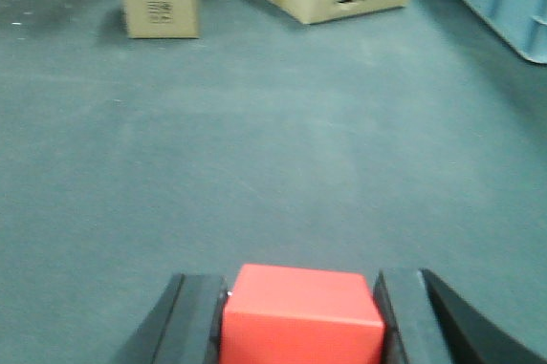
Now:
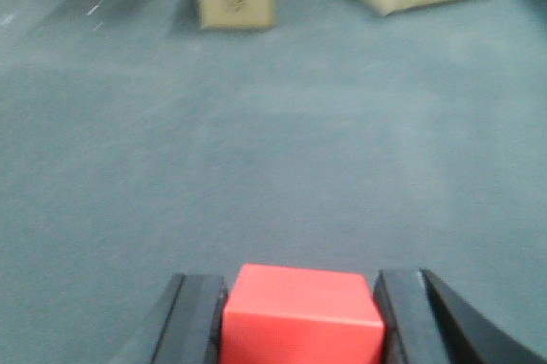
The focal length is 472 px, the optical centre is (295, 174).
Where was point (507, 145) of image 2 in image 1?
[409, 134]
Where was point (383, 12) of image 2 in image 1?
[302, 23]
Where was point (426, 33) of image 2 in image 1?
[341, 41]
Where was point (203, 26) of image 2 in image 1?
[128, 36]
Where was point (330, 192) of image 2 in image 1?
[249, 179]
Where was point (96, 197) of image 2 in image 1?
[17, 193]
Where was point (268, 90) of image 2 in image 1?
[192, 92]
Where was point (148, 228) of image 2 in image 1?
[71, 219]
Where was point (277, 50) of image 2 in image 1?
[202, 57]
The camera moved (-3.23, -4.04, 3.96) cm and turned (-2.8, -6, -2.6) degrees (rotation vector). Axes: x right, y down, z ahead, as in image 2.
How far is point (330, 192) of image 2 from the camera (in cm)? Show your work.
In image 1: (249, 179)
Lens distortion: small
Corrected for the turn = (249, 179) rotated by (2.8, 6, 2.6) degrees = (299, 155)
Disparity in y = 155 − 192 = -37 px
Pixels from centre = 155 − 174 = -19 px
Depth = (focal length × move down − pixels from centre × move ahead) / disparity = (472 × (-4.04) − (-19) × 3.96) / (-37) = (-1906.88 − (-75.24)) / (-37) = -1831.64 / (-37) = 49.5 cm
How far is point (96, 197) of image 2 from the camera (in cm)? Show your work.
In image 1: (17, 193)
Lens distortion: small
Corrected for the turn = (17, 193) rotated by (2.8, 6, 2.6) degrees = (80, 159)
Disparity in y = 159 − 197 = -38 px
Pixels from centre = 159 − 174 = -15 px
Depth = (focal length × move down − pixels from centre × move ahead) / disparity = (472 × (-4.04) − (-15) × 3.96) / (-38) = (-1906.88 − (-59.4)) / (-38) = -1847.48 / (-38) = 48.6 cm
